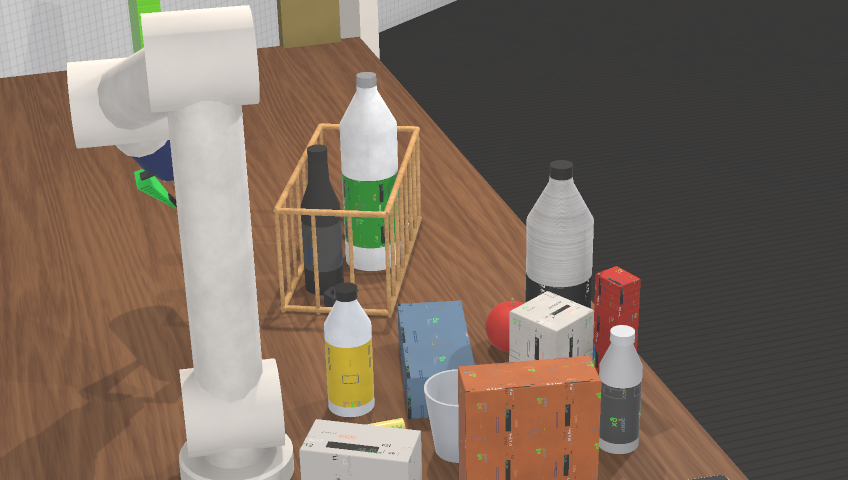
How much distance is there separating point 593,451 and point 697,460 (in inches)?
10.17

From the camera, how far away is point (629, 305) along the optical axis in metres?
1.889

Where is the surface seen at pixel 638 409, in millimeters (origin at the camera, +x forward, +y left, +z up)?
(1816, -268, -212)

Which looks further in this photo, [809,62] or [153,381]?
[809,62]

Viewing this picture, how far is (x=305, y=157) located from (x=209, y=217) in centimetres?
67.9

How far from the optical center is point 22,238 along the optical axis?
2428 millimetres

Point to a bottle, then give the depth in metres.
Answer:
(368, 171), 2.221 metres

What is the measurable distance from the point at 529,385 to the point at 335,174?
114.4cm

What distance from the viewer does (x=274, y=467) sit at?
5.773ft

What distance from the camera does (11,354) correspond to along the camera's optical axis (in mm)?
2084

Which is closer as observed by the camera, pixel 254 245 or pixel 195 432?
pixel 195 432

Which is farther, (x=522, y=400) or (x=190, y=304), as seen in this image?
(x=190, y=304)

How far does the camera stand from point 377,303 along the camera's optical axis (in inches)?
86.62

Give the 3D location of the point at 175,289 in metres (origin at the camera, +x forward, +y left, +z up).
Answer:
(2.254, 0.385, -0.077)

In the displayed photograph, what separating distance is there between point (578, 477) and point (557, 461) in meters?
0.034

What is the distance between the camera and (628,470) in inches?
70.85

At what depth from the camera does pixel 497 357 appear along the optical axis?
205.0 cm

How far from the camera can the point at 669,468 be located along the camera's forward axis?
1802 mm
